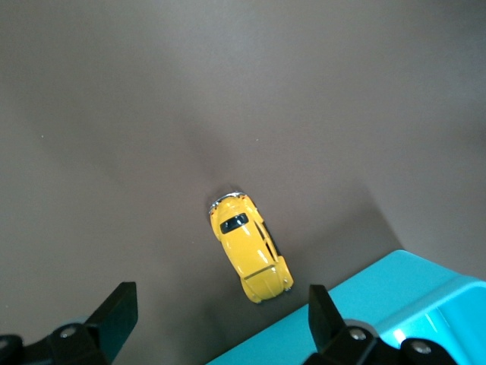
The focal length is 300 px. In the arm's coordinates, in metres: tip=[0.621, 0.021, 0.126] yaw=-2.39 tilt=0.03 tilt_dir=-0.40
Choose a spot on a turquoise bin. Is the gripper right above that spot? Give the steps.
Turquoise bin: pixel (405, 296)
Where the gripper would land: (232, 241)
Gap right in the picture ≈ 0.131 m
Gap up in the picture ≈ -0.031 m
Picture right, in the arm's axes = (cos(yaw), sin(yaw)) = (cos(-2.39), sin(-2.39)) = (-0.731, -0.683)
Picture up, in the arm's axes = (-sin(yaw), cos(yaw)) = (0.683, -0.731)
Move = gap right × picture right + gap up × picture up = 0.131 × (-0.731, -0.683) + (-0.031) × (0.683, -0.731) = (-0.117, -0.067) m
New position = tip + move = (0.621, 0.021) + (-0.117, -0.067) = (0.504, -0.046) m
Length of the move = √((-0.117)² + (-0.067)²) = 0.135 m
Lined up (within 0.02 m)? 0.135 ≥ 0.02, so no
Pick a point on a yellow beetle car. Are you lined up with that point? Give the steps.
Yellow beetle car: pixel (238, 226)
Where the gripper would land: (232, 241)
Gap right in the picture ≈ 0.005 m
Gap up in the picture ≈ 0.013 m
Picture right, in the arm's axes = (cos(yaw), sin(yaw)) = (cos(-2.39), sin(-2.39)) = (-0.731, -0.683)
Picture up, in the arm's axes = (-sin(yaw), cos(yaw)) = (0.683, -0.731)
Move = gap right × picture right + gap up × picture up = 0.005 × (-0.731, -0.683) + 0.013 × (0.683, -0.731) = (0.005, -0.013) m
New position = tip + move = (0.621, 0.021) + (0.005, -0.013) = (0.626, 0.008) m
Length of the move = √(0.005² + (-0.013)²) = 0.014 m
Lined up (within 0.02 m)? 0.014 < 0.02, so yes
